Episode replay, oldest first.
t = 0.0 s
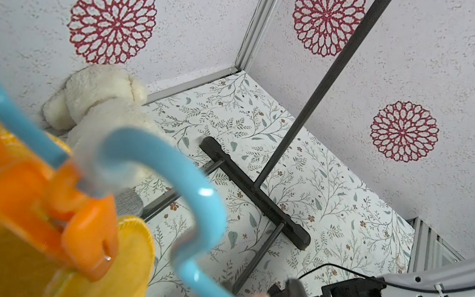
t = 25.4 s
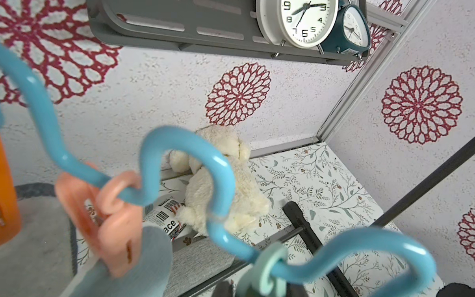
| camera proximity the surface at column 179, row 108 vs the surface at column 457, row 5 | surface at column 179, row 108 |
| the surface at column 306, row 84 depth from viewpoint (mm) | 732 |
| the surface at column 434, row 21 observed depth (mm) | 680 |
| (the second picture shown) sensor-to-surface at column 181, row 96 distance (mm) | 526 |
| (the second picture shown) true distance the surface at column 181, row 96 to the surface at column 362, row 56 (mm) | 371 |
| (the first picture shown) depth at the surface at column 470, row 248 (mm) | 709 |
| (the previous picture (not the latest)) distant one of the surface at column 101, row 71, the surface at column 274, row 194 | surface at column 274, row 194 |
